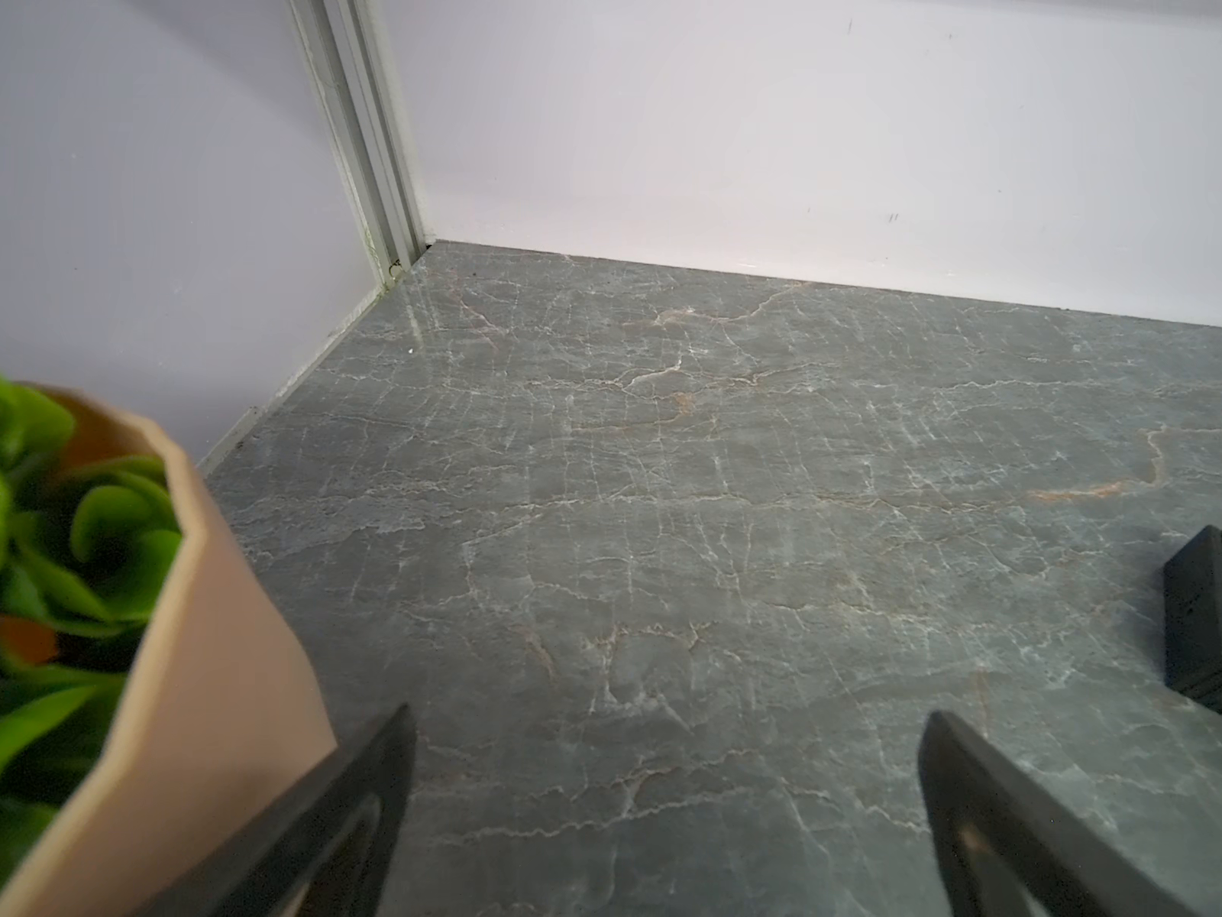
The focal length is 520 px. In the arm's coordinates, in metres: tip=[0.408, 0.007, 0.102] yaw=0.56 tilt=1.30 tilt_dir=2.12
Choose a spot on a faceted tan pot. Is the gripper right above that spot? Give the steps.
Faceted tan pot: at (215, 635)
Spot straight below the gripper: (638, 871)
Offset right in the image: about -0.072 m
Offset up in the image: about 0.009 m
Image right, in the arm's axes = (cos(yaw), sin(yaw)) = (cos(0.56), sin(0.56)) = (0.847, 0.531)
Image up, in the arm's axes = (-sin(yaw), cos(yaw)) = (-0.531, 0.847)
Move = offset right * image right + offset up * image up = -0.072 * (0.847, 0.531) + 0.009 * (-0.531, 0.847) = (-0.066, -0.031) m
Goal = tip + move = (0.408, 0.007) + (-0.066, -0.031) = (0.342, -0.024) m
Distance to move = sqrt((-0.066)^2 + (-0.031)^2) = 0.073 m
Lined up (within 0.02 m)? 0.073 >= 0.02, so no
